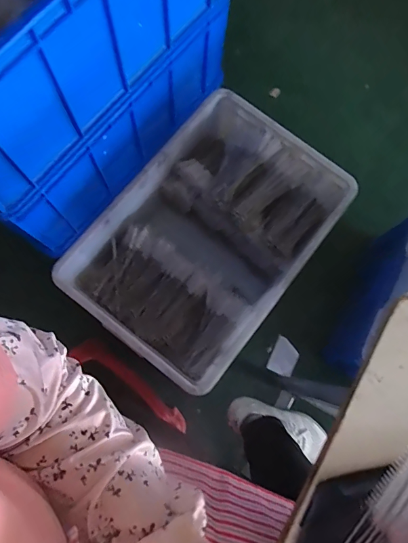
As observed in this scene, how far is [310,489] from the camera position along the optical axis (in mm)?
364

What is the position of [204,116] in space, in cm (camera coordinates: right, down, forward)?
(0.1, -35.8, 90.5)

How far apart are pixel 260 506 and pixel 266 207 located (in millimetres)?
642

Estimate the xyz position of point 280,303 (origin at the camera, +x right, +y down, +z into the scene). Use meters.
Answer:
(0.219, 0.092, 1.114)

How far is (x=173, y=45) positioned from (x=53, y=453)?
0.633 meters

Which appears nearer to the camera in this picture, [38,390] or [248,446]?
[38,390]

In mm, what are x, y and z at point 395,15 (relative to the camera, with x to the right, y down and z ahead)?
(686, -917, 1402)

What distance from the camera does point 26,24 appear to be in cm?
39.4

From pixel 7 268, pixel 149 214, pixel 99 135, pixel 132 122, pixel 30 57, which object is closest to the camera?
pixel 30 57

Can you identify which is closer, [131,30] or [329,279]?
[131,30]

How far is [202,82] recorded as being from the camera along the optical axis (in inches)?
33.66

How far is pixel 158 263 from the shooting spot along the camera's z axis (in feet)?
2.939

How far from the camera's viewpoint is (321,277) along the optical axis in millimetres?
1088

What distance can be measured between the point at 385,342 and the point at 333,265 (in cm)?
71.9

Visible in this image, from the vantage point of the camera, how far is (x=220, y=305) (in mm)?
901

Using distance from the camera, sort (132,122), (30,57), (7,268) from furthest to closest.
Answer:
(7,268), (132,122), (30,57)

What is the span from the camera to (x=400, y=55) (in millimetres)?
1369

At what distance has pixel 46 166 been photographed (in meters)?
0.603

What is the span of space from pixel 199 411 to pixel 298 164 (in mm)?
649

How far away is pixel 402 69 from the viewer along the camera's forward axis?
53.60 inches

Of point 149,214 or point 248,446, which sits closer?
point 248,446

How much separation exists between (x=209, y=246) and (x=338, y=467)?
750mm

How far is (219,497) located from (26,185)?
0.501 meters
